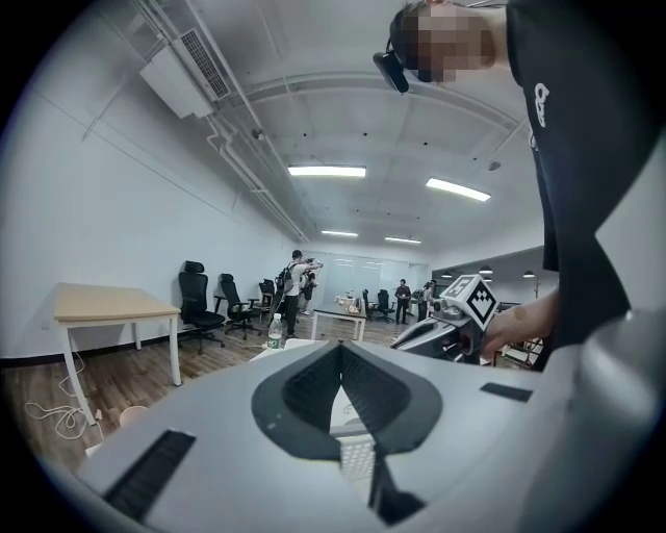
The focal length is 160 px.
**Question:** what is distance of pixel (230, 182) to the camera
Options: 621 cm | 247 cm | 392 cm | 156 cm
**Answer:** 247 cm

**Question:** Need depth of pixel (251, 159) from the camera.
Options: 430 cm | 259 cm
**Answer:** 259 cm

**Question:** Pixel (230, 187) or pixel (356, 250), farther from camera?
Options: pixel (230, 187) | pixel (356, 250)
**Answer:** pixel (356, 250)

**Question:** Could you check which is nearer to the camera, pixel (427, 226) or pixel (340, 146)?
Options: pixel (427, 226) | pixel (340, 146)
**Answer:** pixel (340, 146)

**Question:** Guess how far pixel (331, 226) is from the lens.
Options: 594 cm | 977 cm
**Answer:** 594 cm

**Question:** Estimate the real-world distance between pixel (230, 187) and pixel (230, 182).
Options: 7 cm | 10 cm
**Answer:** 10 cm

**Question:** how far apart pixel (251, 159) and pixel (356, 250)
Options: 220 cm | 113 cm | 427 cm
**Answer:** 427 cm

